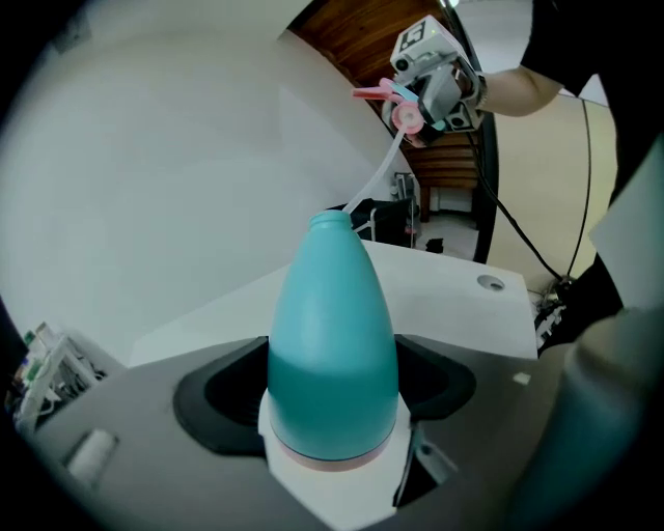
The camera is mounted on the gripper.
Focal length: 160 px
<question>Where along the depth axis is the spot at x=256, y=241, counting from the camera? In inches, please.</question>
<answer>40.4 in or so.</answer>
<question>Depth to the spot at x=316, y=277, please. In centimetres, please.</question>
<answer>Estimated at 8.0 cm.</answer>
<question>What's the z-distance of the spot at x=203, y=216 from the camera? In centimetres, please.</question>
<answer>The camera is 75.9 cm from the spot at x=203, y=216.</answer>
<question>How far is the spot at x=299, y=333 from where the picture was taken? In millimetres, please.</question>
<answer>68 mm, roughly.</answer>
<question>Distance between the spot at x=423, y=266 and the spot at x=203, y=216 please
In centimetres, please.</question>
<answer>110.8 cm or so.</answer>
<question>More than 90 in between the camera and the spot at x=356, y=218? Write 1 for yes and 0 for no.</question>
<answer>0</answer>
